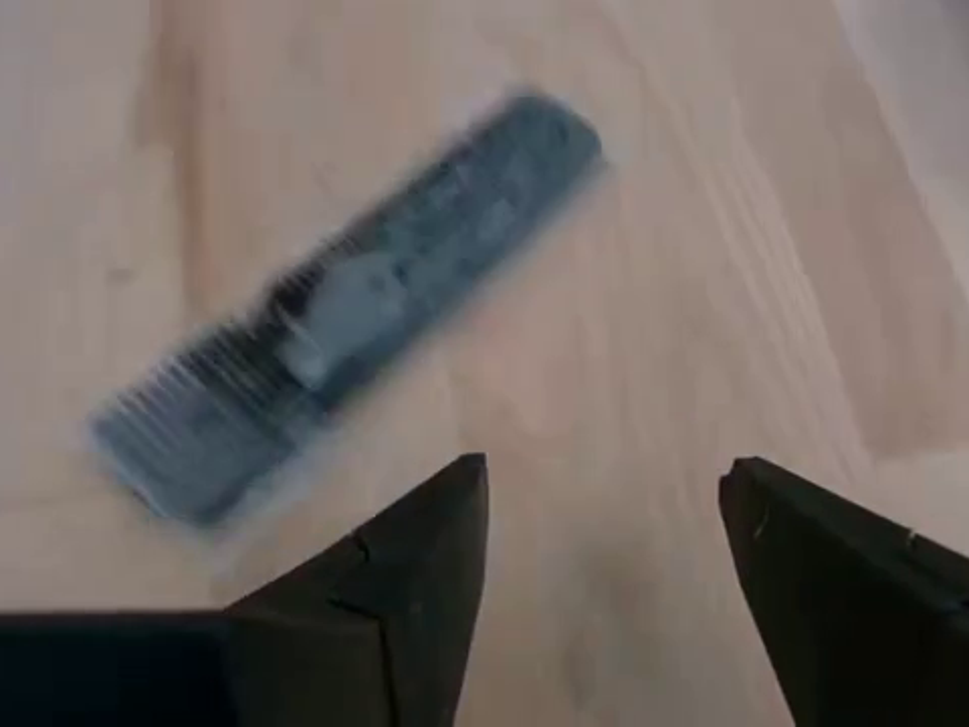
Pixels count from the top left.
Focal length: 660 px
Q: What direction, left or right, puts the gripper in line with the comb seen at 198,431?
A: left
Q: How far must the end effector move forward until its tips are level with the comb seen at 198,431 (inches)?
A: 0.6
